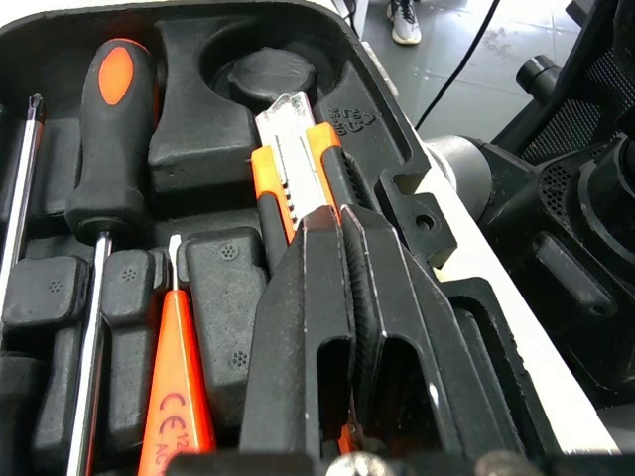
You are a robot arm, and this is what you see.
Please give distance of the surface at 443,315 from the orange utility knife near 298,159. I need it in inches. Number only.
3.1

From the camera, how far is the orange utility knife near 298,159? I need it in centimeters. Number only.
12.6

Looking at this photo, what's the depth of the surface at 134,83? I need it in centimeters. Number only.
14.9

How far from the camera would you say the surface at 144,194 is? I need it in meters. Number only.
0.129

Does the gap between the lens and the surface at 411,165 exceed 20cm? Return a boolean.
False

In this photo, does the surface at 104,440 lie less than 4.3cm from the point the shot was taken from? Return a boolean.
False

